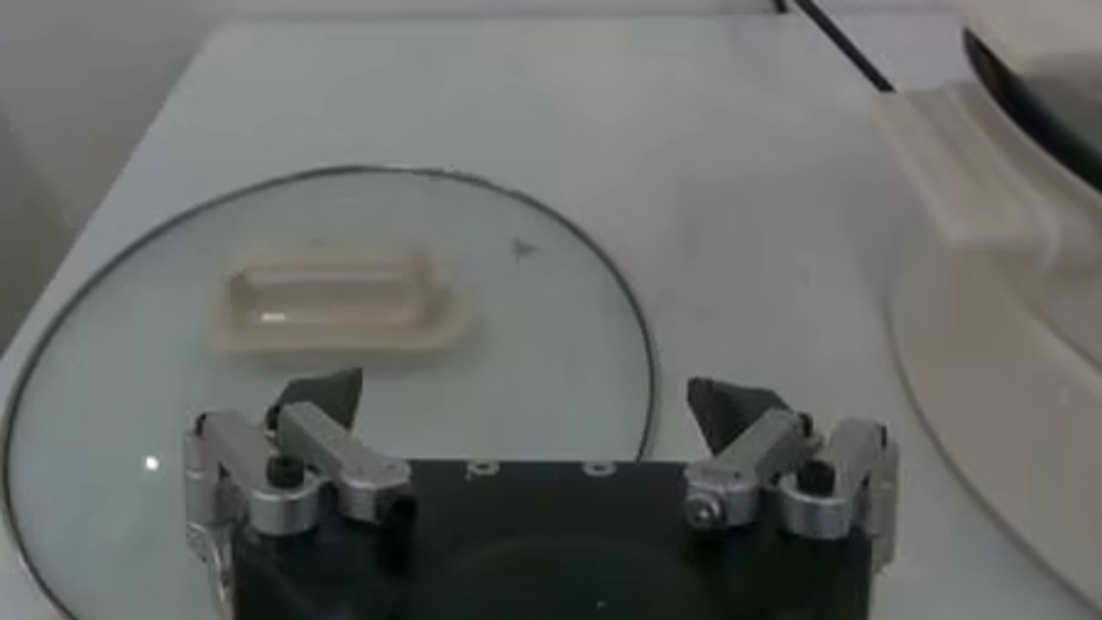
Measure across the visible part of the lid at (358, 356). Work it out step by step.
Physical size ~ 27.5 cm
Edges: (4, 509), (603, 252)
Apparent size = sqrt((603 - 4)**2 + (509 - 252)**2) = 652 px
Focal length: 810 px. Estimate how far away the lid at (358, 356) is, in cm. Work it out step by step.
Depth = focal length * physical size / apparent size = 810 * 27.5 / 652 = 34.2 cm
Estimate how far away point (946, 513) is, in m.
0.29
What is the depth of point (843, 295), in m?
0.38
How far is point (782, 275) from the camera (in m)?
0.39
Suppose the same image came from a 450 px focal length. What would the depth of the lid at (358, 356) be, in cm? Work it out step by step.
Depth = focal length * physical size / apparent size = 450 * 27.5 / 652 = 19.0 cm
